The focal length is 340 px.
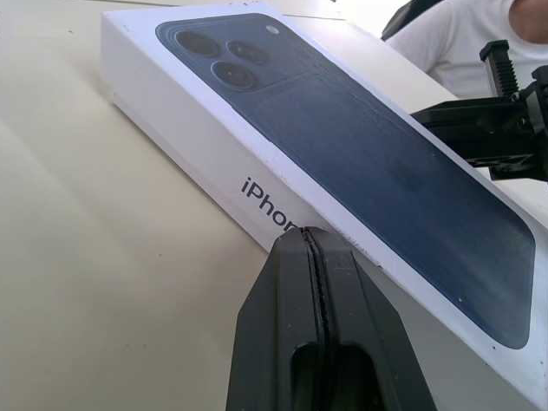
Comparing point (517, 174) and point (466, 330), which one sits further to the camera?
point (517, 174)

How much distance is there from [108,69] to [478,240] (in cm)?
15.3

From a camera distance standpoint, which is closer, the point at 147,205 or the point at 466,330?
the point at 466,330

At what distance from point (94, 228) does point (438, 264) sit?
4.22 inches

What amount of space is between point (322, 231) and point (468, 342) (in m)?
0.048

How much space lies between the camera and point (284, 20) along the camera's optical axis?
178mm

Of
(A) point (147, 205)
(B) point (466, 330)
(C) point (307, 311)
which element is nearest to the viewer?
(C) point (307, 311)

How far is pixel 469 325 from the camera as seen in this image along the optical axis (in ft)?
0.301

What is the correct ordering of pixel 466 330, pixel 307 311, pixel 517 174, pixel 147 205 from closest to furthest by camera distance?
pixel 307 311 < pixel 466 330 < pixel 147 205 < pixel 517 174

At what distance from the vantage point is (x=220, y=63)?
12.4 cm

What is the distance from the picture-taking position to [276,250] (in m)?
0.079

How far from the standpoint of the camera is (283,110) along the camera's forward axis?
121mm

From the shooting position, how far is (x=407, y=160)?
13.8cm

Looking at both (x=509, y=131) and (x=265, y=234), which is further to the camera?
(x=509, y=131)

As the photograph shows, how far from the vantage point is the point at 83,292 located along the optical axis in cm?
9.4

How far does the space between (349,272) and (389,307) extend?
10 millimetres

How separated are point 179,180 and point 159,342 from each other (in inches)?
2.55

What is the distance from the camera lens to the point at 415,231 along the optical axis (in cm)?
10.8

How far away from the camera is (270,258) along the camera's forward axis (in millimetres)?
81

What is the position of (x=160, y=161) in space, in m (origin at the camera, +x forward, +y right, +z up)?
(0.140, -0.046, 0.018)

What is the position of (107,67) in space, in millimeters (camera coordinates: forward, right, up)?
(131, -65, 54)

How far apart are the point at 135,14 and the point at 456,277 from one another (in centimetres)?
14.3

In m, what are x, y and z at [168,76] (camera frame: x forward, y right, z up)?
(0.111, -0.034, 0.042)
